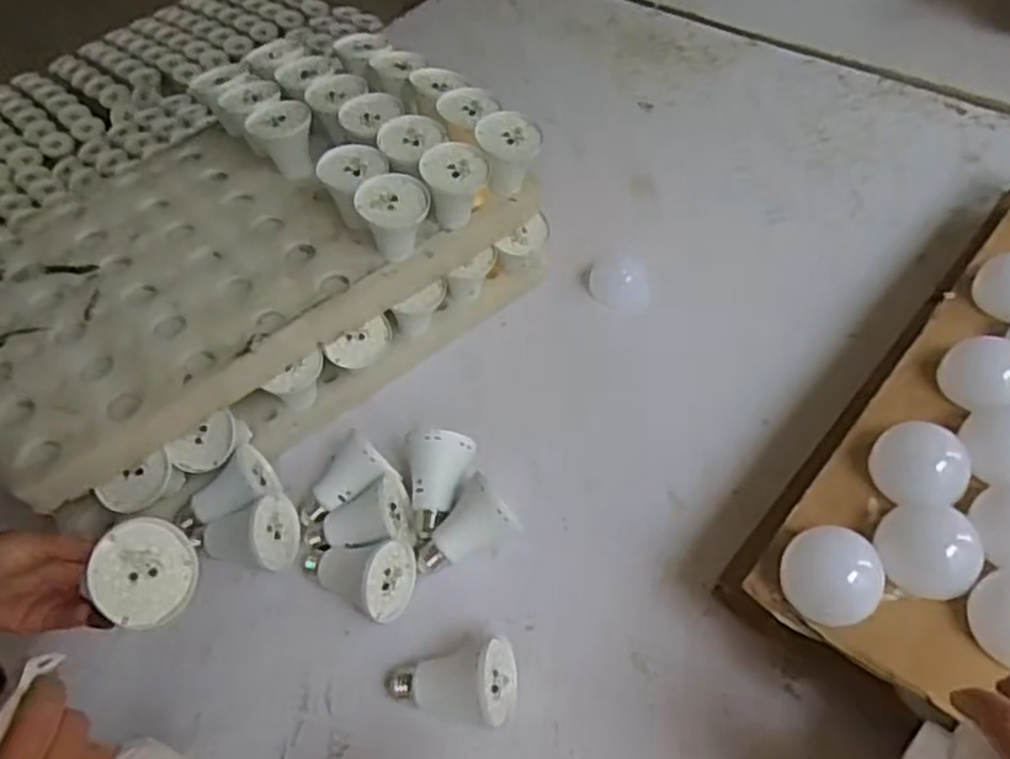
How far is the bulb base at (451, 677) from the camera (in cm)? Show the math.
Edge pixels: (384, 683), (517, 683)
Real size: about 9.9 cm
Size in pixels = 517 - 384 = 133 px
Focal length: about 800 px
Depth = focal length * real size / size in pixels = 800 * 9.9 / 133 = 59.5 cm
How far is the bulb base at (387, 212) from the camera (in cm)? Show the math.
Edge pixels: (392, 172), (392, 262)
Real size: about 8.3 cm
Size in pixels = 262 - 172 = 90 px
Depth = focal length * real size / size in pixels = 800 * 8.3 / 90 = 73.8 cm
